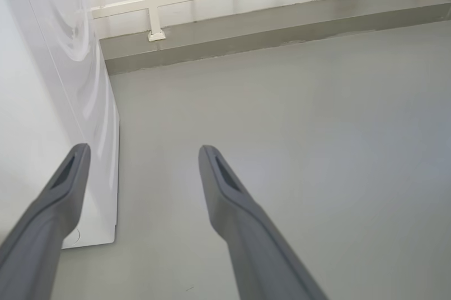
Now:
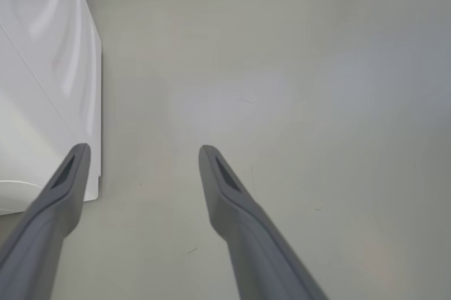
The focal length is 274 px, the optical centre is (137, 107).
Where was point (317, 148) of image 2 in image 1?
[289, 210]
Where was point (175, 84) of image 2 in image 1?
[179, 154]
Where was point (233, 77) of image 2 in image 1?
[224, 151]
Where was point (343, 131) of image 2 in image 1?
[309, 198]
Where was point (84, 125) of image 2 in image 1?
[107, 181]
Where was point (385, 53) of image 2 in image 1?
[343, 138]
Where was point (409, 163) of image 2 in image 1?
[360, 224]
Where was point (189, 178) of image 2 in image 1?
[188, 231]
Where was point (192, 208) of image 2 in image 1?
[190, 255]
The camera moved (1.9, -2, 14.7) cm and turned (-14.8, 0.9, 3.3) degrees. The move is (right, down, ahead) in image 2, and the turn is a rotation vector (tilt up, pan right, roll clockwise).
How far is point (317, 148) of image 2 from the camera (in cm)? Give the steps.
In image 1: (289, 210)
Lens distortion: small
With the camera's turn undone = (289, 210) rotated by (14.8, -0.9, -3.3) degrees = (279, 126)
Parallax in x = 279 - 317 = -38 px
Pixels from centre = 279 - 137 = 142 px
Depth = (focal length * move right - pixels from centre * move ahead) / parallax = (274 * 1.9 - 142 * 14.7) / (-38) = (520.6 - 2087.4) / (-38) = -1566.8 / (-38) = 41.2 cm
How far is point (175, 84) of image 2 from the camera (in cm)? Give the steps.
In image 1: (179, 154)
Lens distortion: small
With the camera's turn undone = (179, 154) rotated by (14.8, -0.9, -3.3) degrees = (175, 80)
Parallax in y = 80 - 84 = -4 px, too small to triangulate
Estimated depth: about 55.6 cm
